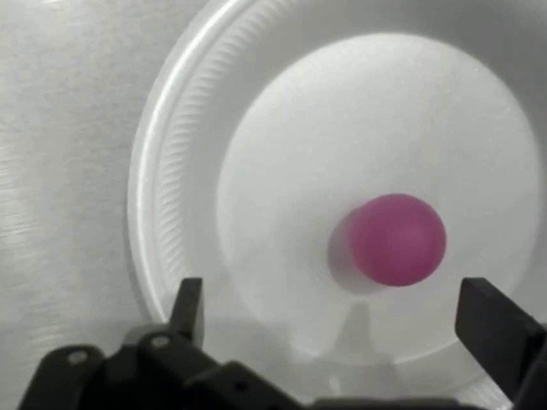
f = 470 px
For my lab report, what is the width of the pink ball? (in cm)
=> 3.8 centimetres
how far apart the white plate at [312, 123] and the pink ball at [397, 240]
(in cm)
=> 6.3 centimetres
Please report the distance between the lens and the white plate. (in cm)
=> 20.5 centimetres
